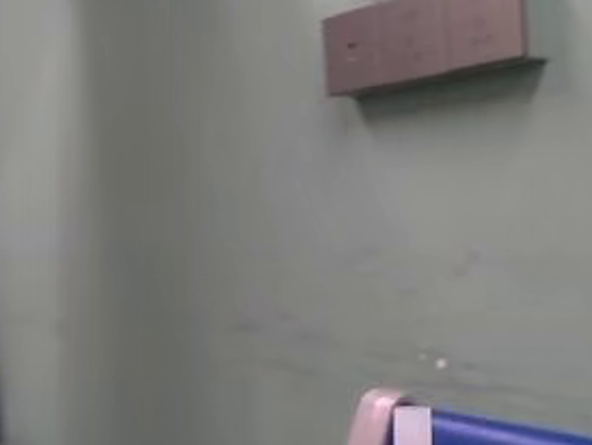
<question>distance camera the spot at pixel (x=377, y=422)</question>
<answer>39 centimeters</answer>
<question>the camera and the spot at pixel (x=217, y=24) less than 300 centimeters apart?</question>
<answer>yes</answer>
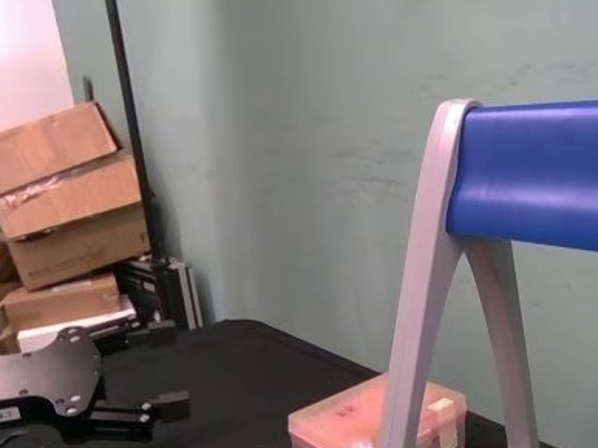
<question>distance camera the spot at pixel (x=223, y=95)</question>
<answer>144 centimeters</answer>
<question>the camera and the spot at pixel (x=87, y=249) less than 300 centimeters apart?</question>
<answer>yes</answer>
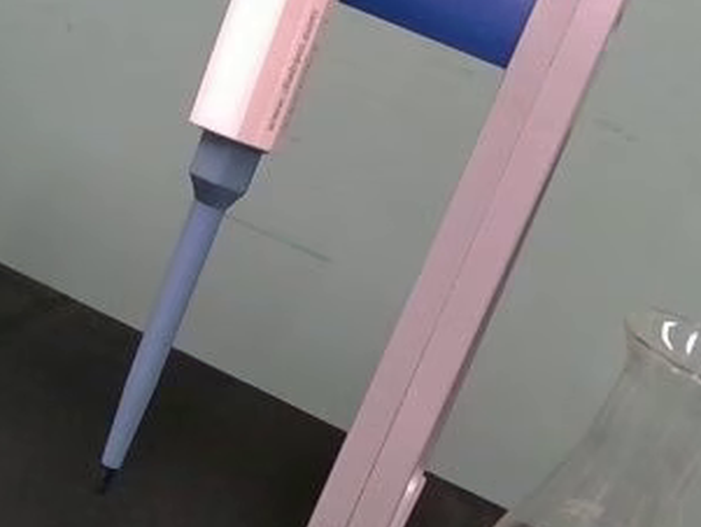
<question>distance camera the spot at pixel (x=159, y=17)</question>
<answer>73 centimeters</answer>
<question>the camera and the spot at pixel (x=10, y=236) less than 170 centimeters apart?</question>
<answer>yes</answer>
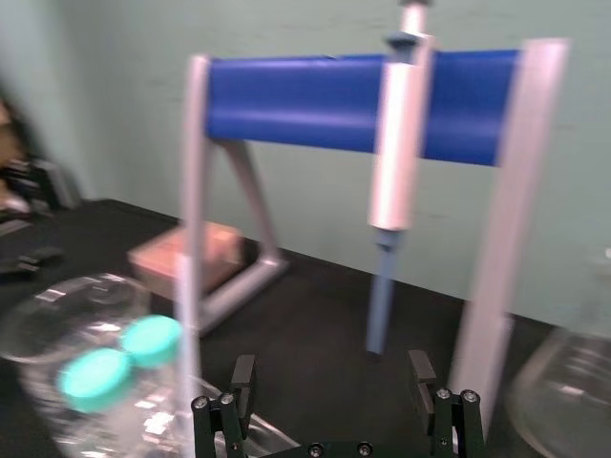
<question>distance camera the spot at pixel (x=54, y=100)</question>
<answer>136 centimeters</answer>
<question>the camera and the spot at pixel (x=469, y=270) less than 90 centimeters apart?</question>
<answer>yes</answer>
